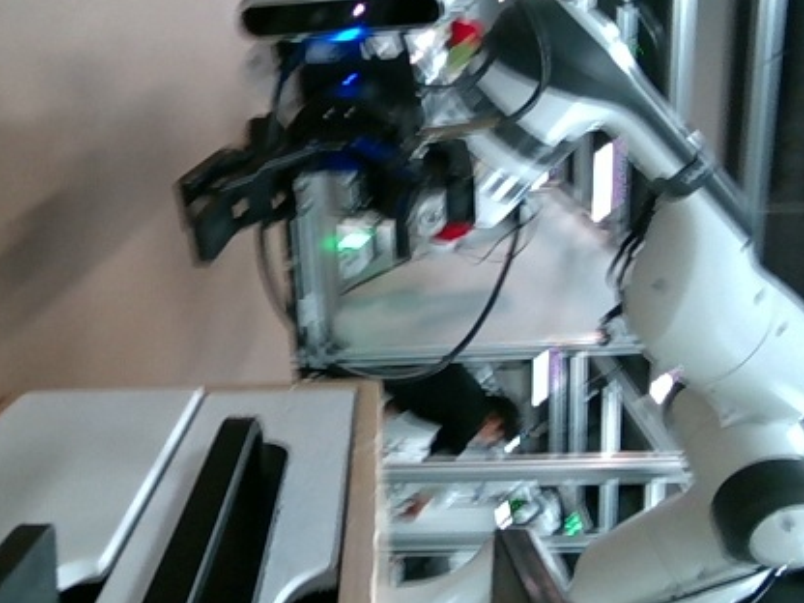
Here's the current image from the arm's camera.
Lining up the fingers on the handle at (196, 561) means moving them 0.027m to the left and 0.029m down.
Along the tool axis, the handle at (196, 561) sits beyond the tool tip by 0.048m.
